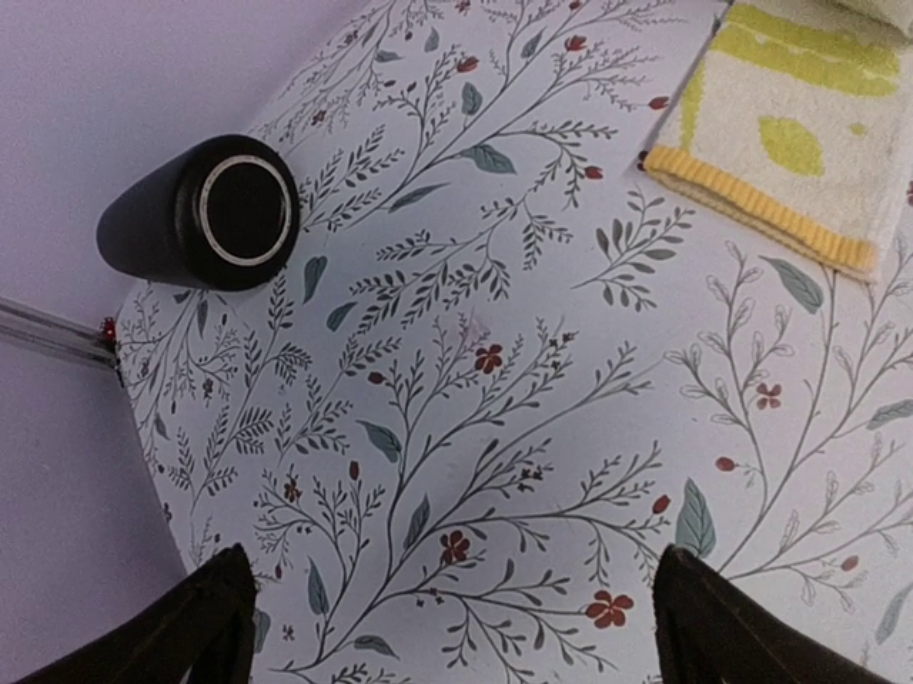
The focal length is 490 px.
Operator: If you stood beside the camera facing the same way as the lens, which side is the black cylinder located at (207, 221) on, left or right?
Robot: Left
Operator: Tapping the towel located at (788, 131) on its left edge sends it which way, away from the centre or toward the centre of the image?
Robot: Away from the centre
